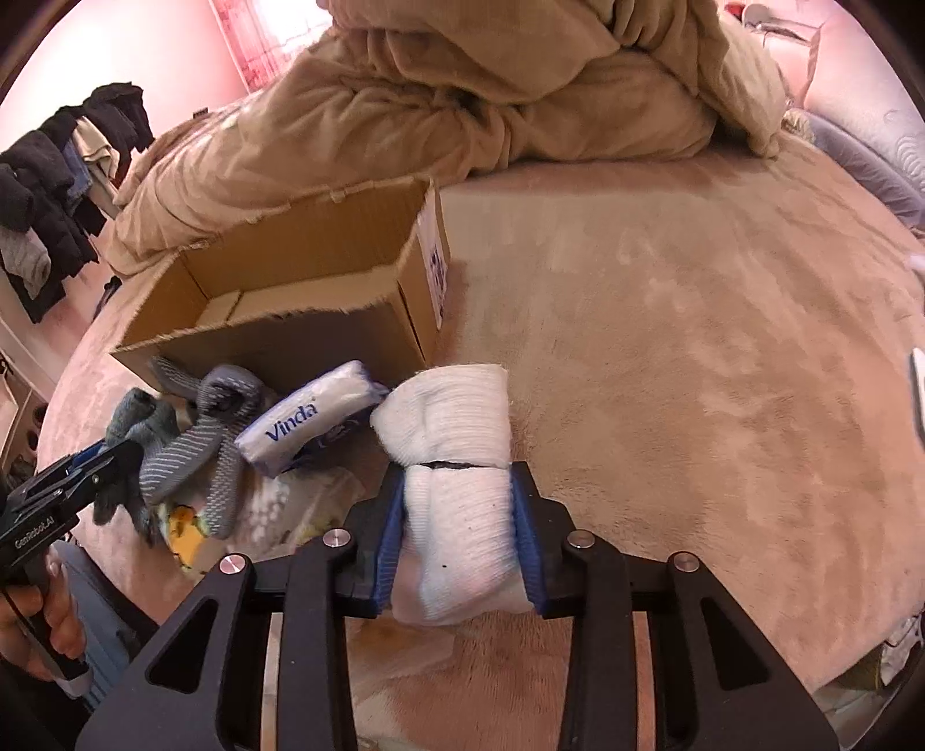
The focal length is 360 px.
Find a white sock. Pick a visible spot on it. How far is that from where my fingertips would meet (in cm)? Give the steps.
Where the fingertips would meet: pixel (459, 477), depth ≈ 12.9 cm
White sock: pixel (448, 413), depth ≈ 11.4 cm
Forward = object depth − fingertip depth = 11.4 − 12.9 = -1.5 cm
Right of the fingertips ≈ -0.4 cm
Down from the fingertips ≈ -2.5 cm
Straight-line distance = √(forward² + right² + down²) = √((-1.5)² + (-0.4)² + (-2.5)²) = 2.9 cm
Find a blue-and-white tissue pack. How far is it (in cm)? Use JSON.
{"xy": [322, 410], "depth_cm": 10.9}
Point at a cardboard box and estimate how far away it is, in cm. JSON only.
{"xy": [325, 282], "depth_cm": 26.2}
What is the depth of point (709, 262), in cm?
20.4
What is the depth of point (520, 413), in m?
0.169
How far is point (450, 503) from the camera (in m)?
0.099
